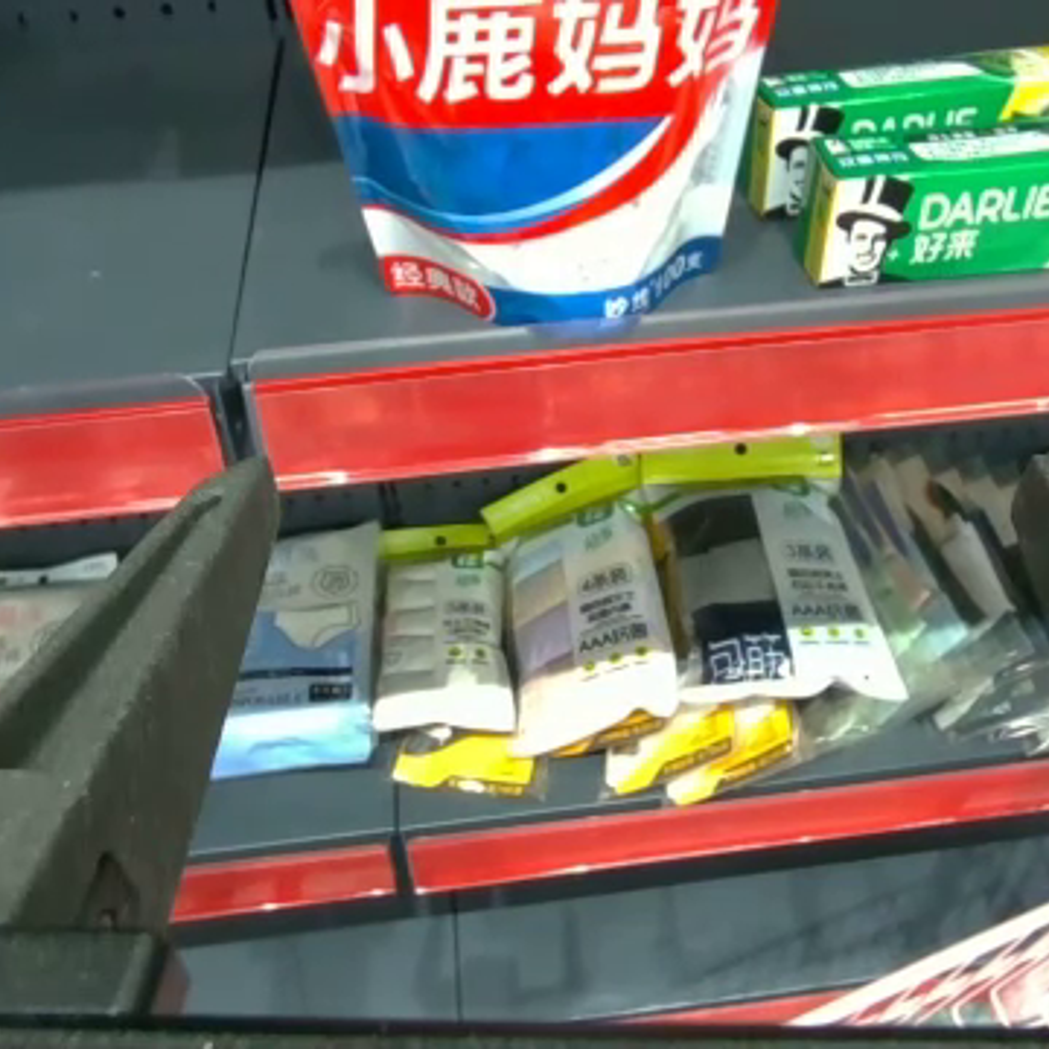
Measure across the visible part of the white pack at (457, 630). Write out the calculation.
Actual size ~ 8.6 cm
Opposite edges: (383, 630), (499, 630)
Size in the image = 499 - 383 = 116 px
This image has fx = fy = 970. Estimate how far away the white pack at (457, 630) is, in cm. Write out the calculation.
Distance = focal length * actual size / size in the image = 970 * 8.6 / 116 = 71.9 cm
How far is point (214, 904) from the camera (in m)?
0.674
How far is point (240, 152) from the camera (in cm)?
43.9
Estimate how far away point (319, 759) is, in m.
0.679
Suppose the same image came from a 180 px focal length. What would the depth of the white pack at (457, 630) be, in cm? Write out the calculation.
Distance = focal length * actual size / size in the image = 180 * 8.6 / 116 = 13.3 cm
